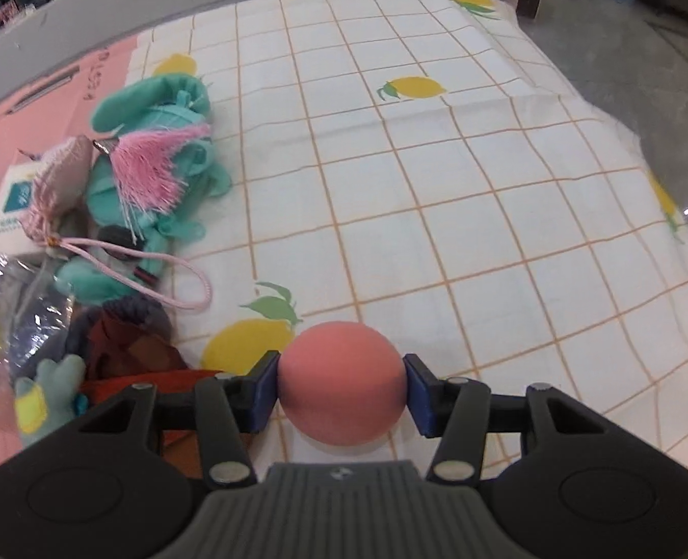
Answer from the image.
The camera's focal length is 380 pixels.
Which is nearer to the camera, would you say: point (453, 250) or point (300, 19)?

Point (453, 250) is the nearer one.

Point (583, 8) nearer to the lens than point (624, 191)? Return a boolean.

false

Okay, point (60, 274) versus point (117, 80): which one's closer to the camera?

Point (60, 274), by the look of it.

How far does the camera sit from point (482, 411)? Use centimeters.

It's 8.3 centimetres away.

